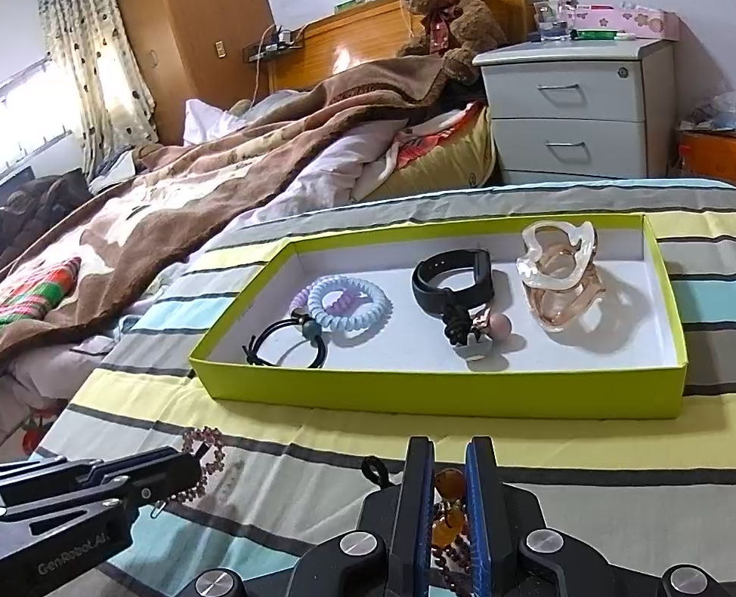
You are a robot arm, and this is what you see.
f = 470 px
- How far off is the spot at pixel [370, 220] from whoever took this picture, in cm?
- about 46.0 cm
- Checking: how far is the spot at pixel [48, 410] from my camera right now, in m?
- about 0.579 m
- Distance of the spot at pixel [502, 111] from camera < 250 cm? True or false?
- true
